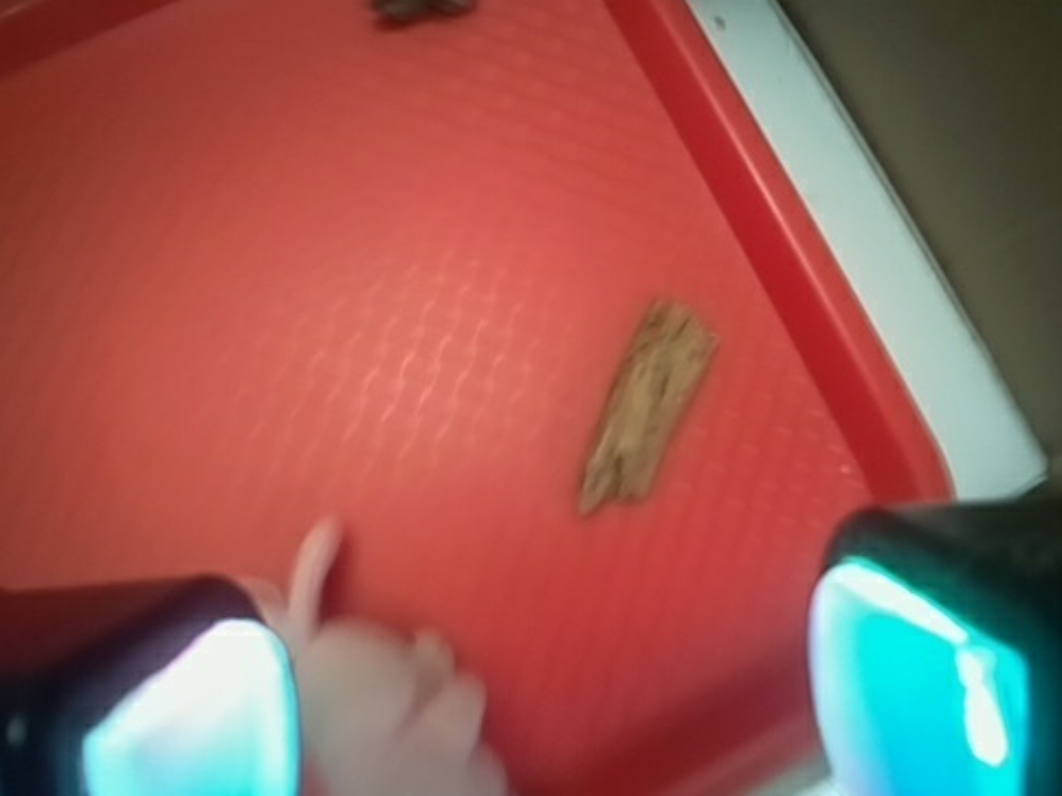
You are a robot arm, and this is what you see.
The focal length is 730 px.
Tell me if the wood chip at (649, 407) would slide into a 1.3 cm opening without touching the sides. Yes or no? no
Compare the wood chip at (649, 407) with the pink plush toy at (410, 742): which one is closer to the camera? the pink plush toy
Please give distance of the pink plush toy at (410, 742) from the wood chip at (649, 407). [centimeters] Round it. 11 cm
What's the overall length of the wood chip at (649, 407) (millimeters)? 68 mm
